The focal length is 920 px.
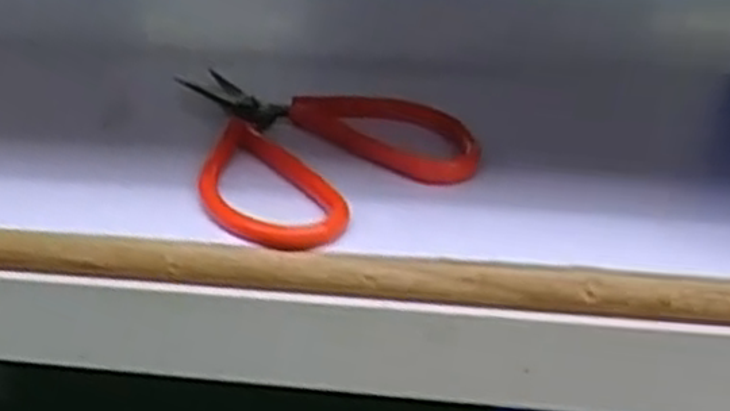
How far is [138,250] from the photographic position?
29.2cm

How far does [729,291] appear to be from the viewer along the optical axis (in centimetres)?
27.8

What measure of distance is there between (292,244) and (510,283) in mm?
68

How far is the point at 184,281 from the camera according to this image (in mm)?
291

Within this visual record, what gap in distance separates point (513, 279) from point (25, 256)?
0.515ft

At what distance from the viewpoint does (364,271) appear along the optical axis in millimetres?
286

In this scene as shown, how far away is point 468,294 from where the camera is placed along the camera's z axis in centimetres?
28.5

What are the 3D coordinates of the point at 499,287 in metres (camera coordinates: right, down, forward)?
(0.041, 0.025, 0.284)

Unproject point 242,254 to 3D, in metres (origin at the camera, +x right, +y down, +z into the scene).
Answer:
(-0.038, 0.015, 0.288)

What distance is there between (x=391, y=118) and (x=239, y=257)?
93mm

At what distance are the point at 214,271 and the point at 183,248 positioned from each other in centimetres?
1.2

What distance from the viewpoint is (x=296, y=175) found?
316 mm

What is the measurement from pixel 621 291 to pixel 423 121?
3.97 inches

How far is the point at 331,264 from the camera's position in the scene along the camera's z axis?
287mm

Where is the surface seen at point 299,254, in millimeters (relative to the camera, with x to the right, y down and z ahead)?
(-21, 15, 288)

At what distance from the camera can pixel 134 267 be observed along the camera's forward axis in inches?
11.53

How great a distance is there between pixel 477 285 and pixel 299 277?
5.5 cm

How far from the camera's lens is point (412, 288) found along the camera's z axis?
28.6cm
